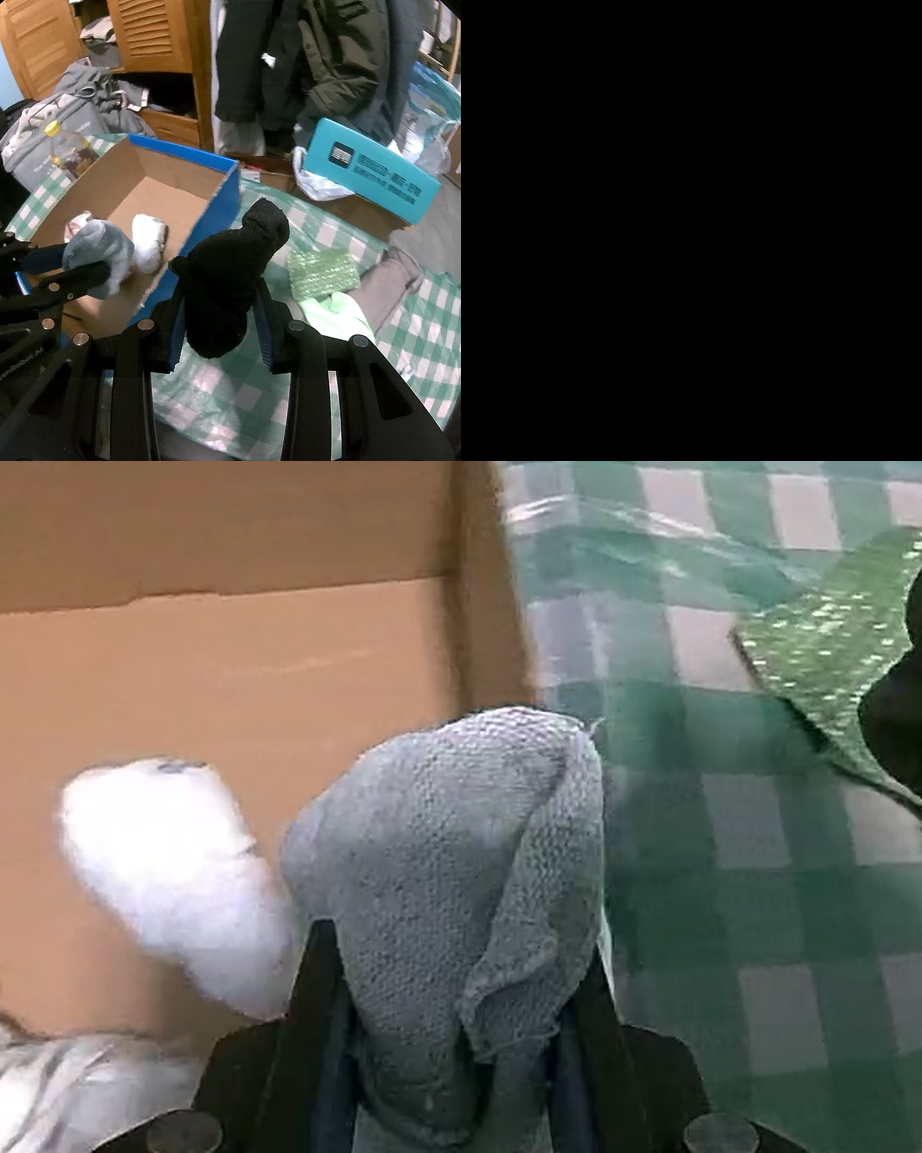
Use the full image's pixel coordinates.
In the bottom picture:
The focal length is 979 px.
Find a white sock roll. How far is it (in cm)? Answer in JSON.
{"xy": [179, 867], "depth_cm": 26.9}
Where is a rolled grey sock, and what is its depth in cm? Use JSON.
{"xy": [466, 867], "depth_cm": 10.1}
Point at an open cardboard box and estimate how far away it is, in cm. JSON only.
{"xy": [132, 515], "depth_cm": 32.0}
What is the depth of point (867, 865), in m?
0.320
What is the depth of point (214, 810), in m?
0.280
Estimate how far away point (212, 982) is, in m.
0.260
